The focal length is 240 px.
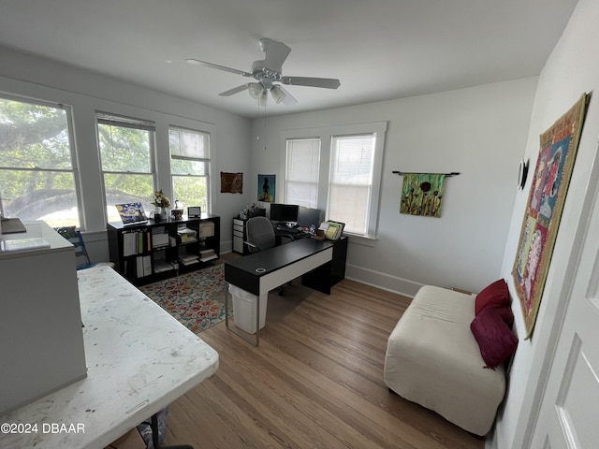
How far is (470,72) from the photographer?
7.62ft

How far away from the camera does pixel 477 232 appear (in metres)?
2.77

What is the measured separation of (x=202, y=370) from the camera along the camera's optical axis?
34.2 inches

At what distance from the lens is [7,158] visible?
2438mm

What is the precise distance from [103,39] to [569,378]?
136 inches

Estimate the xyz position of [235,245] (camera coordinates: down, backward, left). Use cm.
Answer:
(41, -466, 124)

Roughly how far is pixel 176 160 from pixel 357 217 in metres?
2.93

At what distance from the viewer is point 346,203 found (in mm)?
3750

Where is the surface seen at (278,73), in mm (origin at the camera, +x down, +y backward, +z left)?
(-1218, -1946, 170)

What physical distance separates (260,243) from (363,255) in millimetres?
1569

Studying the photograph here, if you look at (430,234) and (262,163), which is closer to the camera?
(430,234)

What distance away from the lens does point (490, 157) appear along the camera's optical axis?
2617 mm

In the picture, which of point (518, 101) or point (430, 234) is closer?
point (518, 101)

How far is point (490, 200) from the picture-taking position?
8.72 feet

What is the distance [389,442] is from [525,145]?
2885mm

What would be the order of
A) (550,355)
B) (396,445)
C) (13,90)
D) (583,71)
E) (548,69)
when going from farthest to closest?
(13,90)
(548,69)
(396,445)
(583,71)
(550,355)

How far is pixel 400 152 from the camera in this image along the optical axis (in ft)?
10.4

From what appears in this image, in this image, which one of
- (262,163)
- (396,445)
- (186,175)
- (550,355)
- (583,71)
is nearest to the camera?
(550,355)

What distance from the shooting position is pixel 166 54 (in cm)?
223

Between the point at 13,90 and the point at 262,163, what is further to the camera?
the point at 262,163

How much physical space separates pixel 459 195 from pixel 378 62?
1.74 meters

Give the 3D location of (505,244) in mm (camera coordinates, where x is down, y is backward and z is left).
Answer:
(216, -2588, -2212)

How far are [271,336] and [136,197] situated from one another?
107 inches
